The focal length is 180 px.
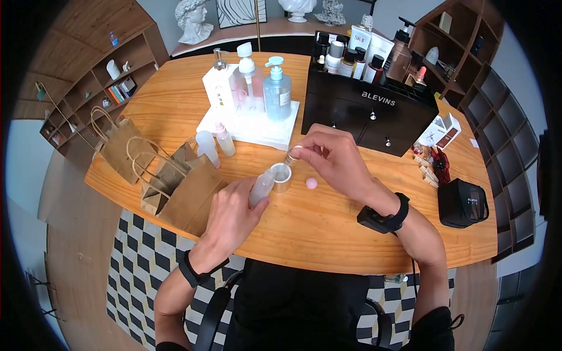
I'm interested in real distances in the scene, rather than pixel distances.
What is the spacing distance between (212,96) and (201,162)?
251mm

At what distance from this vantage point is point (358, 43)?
0.861 ft

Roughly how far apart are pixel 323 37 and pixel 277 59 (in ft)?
0.382

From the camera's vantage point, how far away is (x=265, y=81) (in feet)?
1.231

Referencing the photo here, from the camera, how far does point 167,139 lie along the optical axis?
0.454m

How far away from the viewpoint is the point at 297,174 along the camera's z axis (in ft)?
1.306

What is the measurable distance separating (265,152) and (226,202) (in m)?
0.197

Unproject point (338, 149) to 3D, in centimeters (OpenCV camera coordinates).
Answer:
(7.8, -3.4, 22.6)

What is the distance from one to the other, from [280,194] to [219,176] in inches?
5.40

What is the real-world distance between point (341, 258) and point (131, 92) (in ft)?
7.609

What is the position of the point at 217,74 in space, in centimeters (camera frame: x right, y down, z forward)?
(-14.6, -23.9, 35.7)

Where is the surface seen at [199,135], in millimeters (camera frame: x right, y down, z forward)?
(-176, -87, 362)

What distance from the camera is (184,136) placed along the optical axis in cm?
45.8

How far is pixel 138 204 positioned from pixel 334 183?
45.6 centimetres

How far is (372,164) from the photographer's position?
0.406 meters

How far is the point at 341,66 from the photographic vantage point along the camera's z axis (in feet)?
0.901

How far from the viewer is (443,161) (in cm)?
36.4

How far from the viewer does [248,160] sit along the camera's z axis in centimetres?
41.8
